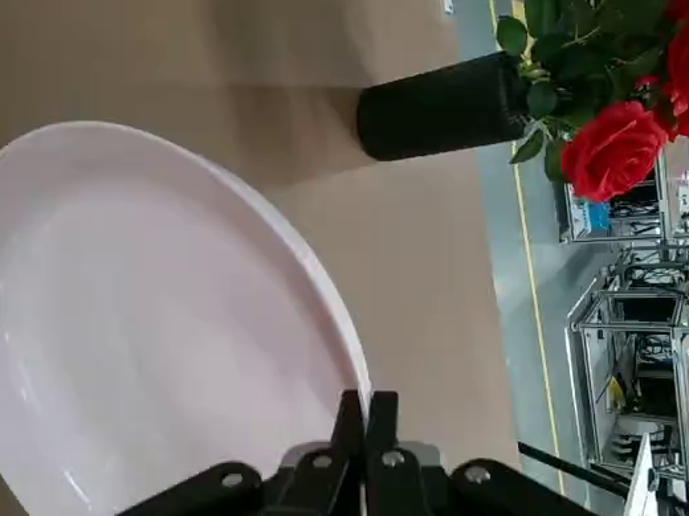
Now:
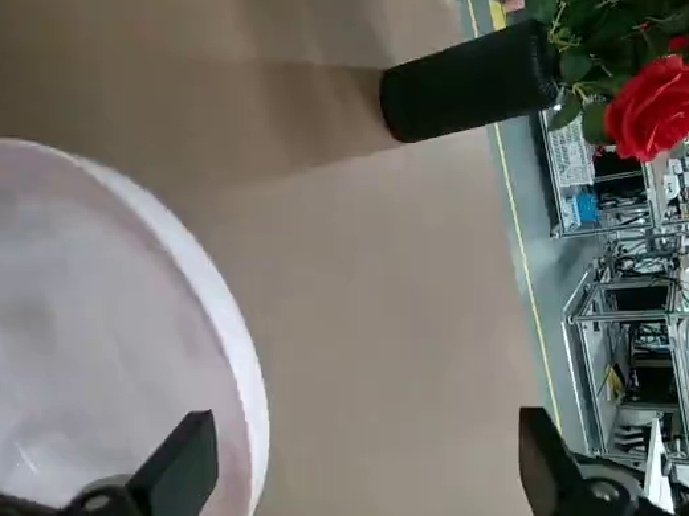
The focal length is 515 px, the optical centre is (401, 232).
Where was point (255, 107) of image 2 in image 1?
[220, 130]
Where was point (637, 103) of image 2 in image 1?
[592, 147]
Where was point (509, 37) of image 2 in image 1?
[480, 69]
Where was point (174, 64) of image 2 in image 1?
[138, 91]
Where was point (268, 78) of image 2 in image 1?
[236, 101]
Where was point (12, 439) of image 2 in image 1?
out of view
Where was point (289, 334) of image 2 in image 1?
hidden
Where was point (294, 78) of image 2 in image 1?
[265, 101]
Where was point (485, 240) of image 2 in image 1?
[464, 255]
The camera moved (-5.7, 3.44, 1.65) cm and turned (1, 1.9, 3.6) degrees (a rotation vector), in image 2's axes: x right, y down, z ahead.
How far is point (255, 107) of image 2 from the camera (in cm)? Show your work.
Match in image 1: (220, 130)
Lens distortion: small
Corrected for the turn = (220, 130) rotated by (-1, -1.9, -3.6) degrees = (195, 150)
Shift in x = 195 - 255 = -60 px
Pixels from centre = 195 - 401 = -206 px
Depth = (focal length × move right - pixels from centre × move ahead) / shift = (515 × (-5.7) - (-206) × 1.65) / (-60) = (-2935.5 - (-339.9)) / (-60) = -2595.6 / (-60) = 43.3 cm
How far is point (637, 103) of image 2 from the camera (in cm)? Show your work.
Match in image 1: (592, 147)
Lens distortion: small
Corrected for the turn = (592, 147) rotated by (-1, -1.9, -3.6) degrees = (567, 146)
Shift in x = 567 - 637 = -70 px
Pixels from centre = 567 - 401 = 166 px
Depth = (focal length × move right - pixels from centre × move ahead) / shift = (515 × (-5.7) - 166 × 1.65) / (-70) = (-2935.5 - 273.9) / (-70) = -3209.4 / (-70) = 45.8 cm
